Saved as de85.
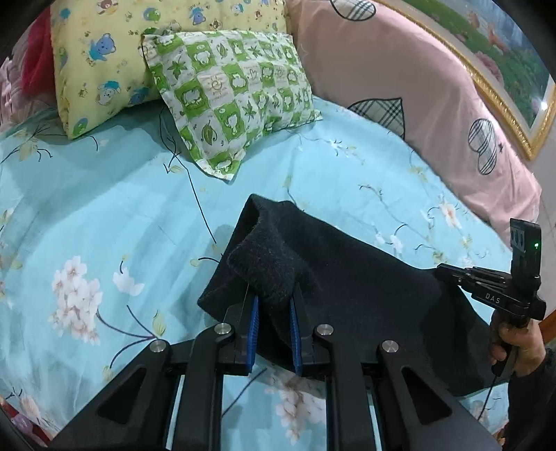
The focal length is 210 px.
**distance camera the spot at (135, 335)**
Approximately 11.8 cm

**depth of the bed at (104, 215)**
Approximately 15.8 cm

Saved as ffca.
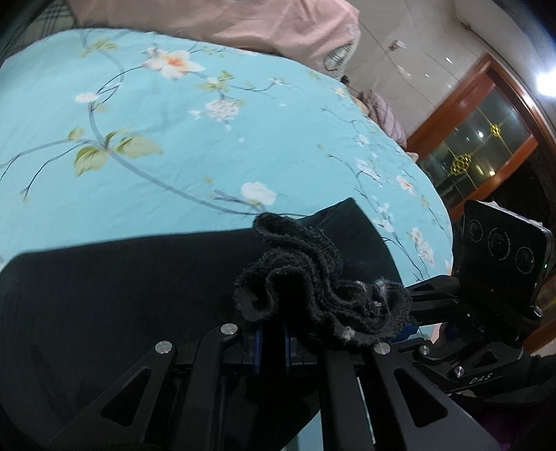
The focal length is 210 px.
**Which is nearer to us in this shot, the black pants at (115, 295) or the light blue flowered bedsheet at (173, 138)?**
The black pants

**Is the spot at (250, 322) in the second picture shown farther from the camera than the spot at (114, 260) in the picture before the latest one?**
No

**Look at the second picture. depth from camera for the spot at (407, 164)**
Approximately 52.1 cm

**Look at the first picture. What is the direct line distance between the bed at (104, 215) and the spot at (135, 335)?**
Approximately 11.6 cm

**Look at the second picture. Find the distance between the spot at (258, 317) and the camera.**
Approximately 8.0 cm

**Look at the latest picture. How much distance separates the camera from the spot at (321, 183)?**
Approximately 24.6 cm

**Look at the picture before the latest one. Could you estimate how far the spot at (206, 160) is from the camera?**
Approximately 24.7 cm

